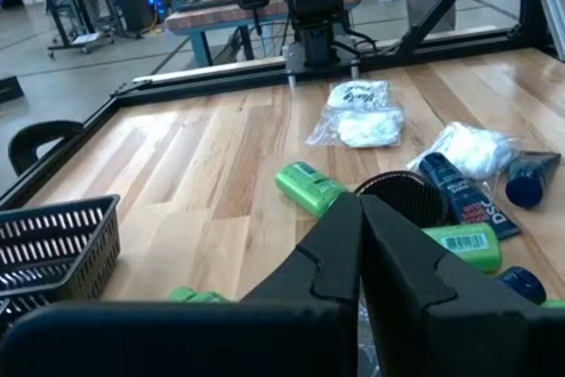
is the black basket near (31,256) on the left or right of the robot's hand in this shot?
Options: right | left
=> left
Toward the green bottle near (304,183): must the black basket near (31,256) shift left or right in the frame?
Options: left | right
=> right
Please state whether the black basket near (31,256) is down or up from the green bottle near (304,183) in the image frame.
Options: up | down
=> down
